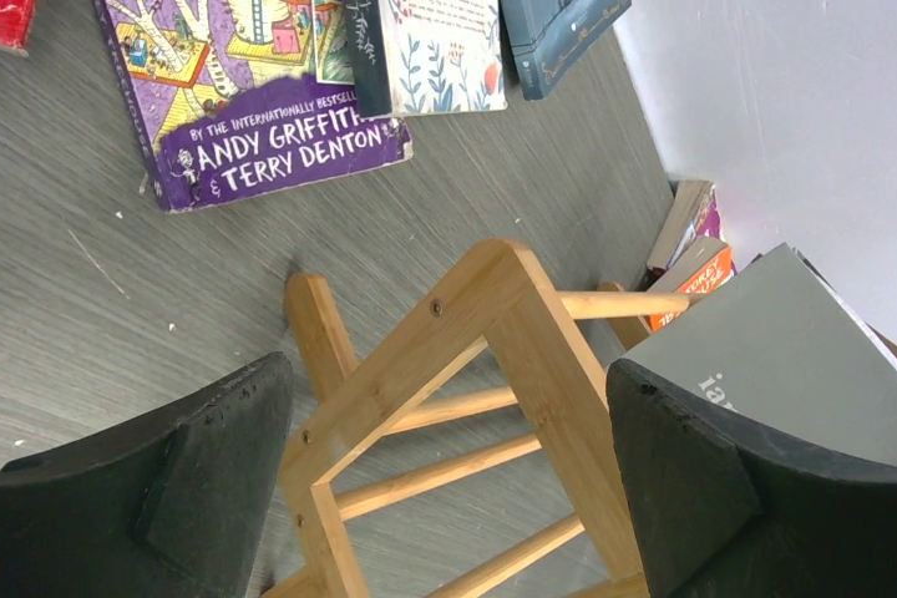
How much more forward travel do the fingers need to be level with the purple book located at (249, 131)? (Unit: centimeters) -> roughly 13.3 cm
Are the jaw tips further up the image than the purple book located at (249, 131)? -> no
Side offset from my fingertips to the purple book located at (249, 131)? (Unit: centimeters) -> left: 9.2 cm
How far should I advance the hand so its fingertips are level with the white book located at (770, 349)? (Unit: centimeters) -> roughly 11.8 cm
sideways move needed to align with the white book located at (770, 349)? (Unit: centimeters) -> right: 20.7 cm
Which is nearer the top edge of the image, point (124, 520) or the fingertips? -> the fingertips
